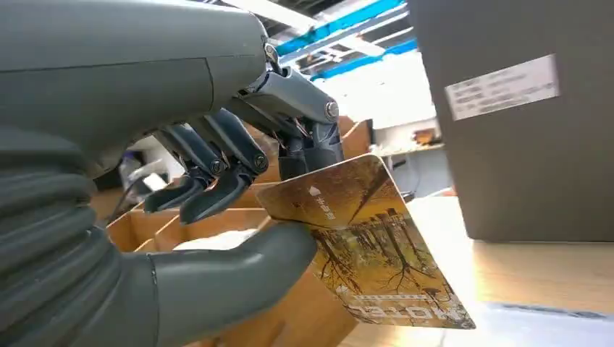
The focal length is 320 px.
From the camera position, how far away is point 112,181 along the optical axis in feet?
3.426

